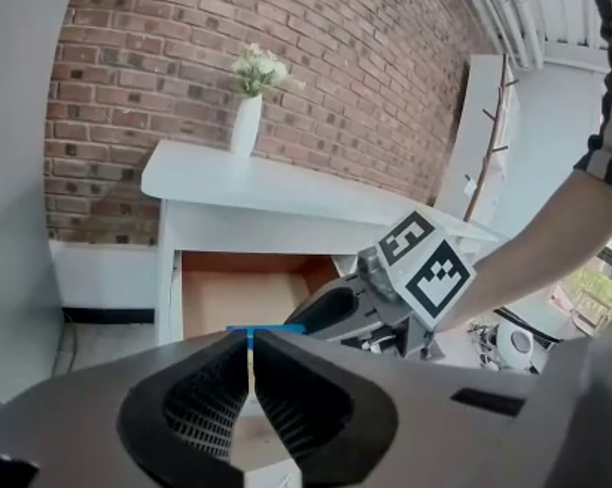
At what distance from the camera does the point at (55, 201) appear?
It's about 416 mm away.

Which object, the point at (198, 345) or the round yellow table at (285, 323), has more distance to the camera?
I'd need a view that shows the round yellow table, and this one doesn't.

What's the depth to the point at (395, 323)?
It's roughly 196 mm from the lens.

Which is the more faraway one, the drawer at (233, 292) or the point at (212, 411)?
It's the drawer at (233, 292).

